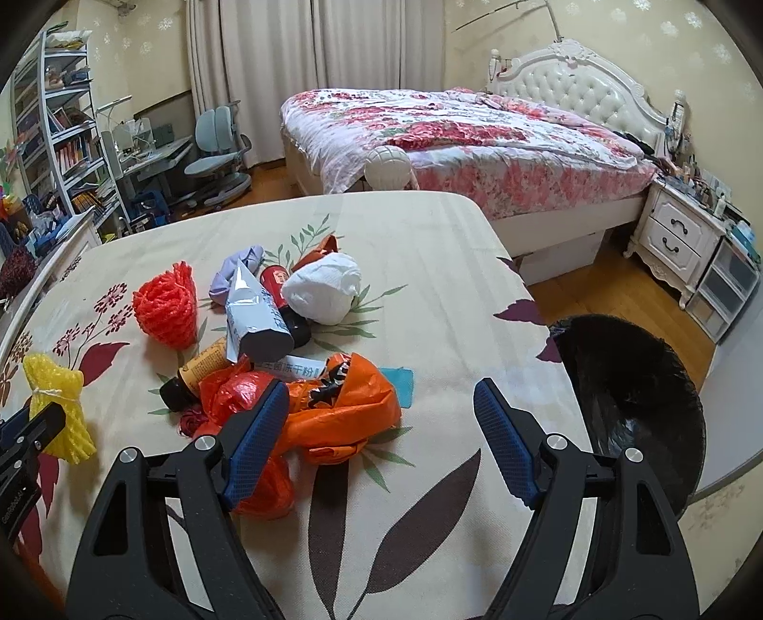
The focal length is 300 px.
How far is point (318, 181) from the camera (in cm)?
67.7
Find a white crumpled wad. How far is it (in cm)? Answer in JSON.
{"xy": [324, 287], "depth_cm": 17.2}
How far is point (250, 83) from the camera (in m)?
1.817
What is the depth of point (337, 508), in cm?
11.7
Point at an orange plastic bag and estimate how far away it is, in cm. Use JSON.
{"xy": [344, 420], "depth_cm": 11.9}
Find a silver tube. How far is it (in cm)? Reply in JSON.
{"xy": [252, 309], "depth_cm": 15.8}
